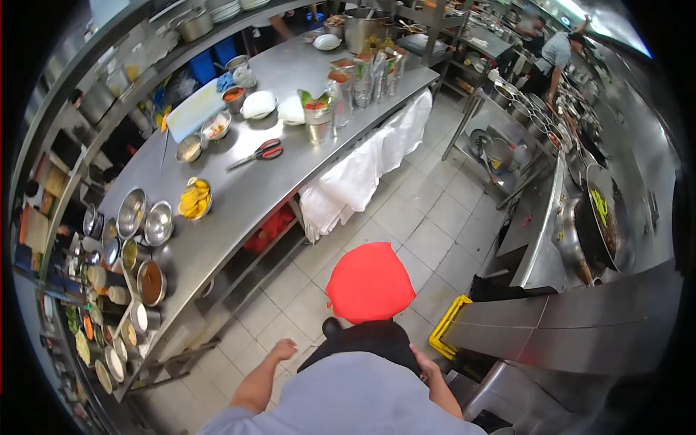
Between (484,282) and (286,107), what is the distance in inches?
64.95

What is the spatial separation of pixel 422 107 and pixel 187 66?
8.229 ft

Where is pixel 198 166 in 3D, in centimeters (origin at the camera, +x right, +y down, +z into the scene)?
(-63.1, -21.8, 75.2)

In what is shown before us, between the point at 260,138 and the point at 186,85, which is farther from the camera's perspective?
the point at 186,85

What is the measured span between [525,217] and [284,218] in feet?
4.45

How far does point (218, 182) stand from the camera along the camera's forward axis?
72.8 centimetres

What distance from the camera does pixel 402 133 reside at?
1177 mm

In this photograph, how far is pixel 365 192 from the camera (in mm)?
1095

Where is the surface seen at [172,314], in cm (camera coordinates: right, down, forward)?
(-64.0, 34.3, 55.2)

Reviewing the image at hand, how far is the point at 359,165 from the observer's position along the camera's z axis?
3.247 feet

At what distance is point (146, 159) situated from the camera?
0.80 meters

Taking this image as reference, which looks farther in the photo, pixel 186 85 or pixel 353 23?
pixel 186 85

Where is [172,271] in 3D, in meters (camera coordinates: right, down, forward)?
(-0.661, 0.196, 0.616)

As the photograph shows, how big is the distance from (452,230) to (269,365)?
1.50 m

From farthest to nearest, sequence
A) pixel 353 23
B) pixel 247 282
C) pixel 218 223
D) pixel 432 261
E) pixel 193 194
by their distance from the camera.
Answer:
pixel 432 261 > pixel 247 282 > pixel 353 23 > pixel 218 223 > pixel 193 194

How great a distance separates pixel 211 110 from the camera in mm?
785

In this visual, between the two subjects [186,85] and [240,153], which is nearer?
[240,153]

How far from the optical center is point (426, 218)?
159.8 centimetres

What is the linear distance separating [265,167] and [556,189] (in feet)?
5.00

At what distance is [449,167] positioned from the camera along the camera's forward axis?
176.1 cm

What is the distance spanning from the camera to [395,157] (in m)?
1.26

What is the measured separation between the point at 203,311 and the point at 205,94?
1088 mm

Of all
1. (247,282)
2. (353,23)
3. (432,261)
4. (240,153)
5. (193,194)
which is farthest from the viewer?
(432,261)
